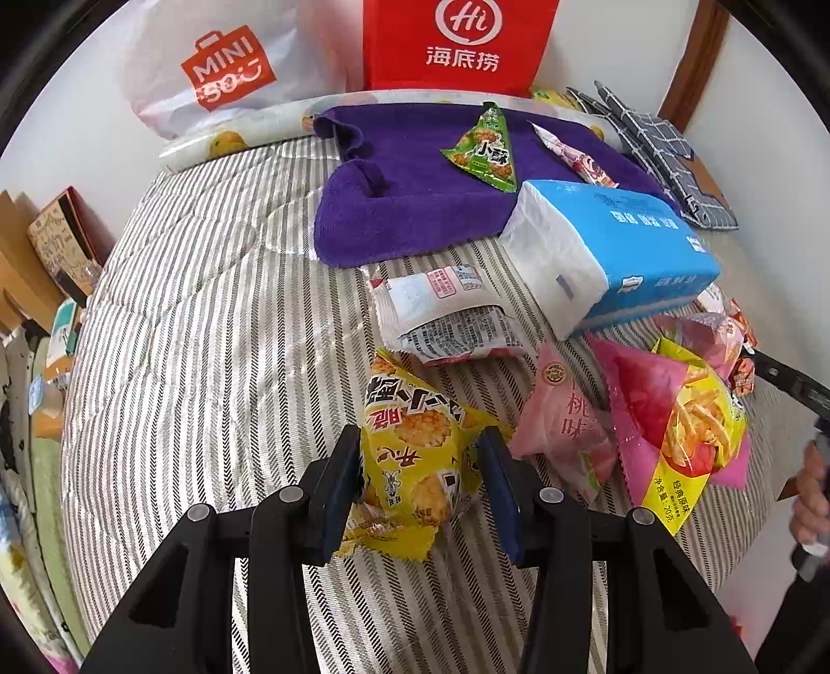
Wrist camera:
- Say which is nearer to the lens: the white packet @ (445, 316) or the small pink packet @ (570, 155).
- the white packet
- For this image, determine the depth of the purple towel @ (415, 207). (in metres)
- 0.170 m
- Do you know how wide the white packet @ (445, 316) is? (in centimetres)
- 6.3 cm
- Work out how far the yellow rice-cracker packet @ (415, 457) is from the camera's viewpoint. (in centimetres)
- 9.5 cm
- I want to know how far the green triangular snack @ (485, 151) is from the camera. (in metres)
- 0.228 m
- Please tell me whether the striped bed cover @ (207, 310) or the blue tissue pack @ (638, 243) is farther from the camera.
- the striped bed cover
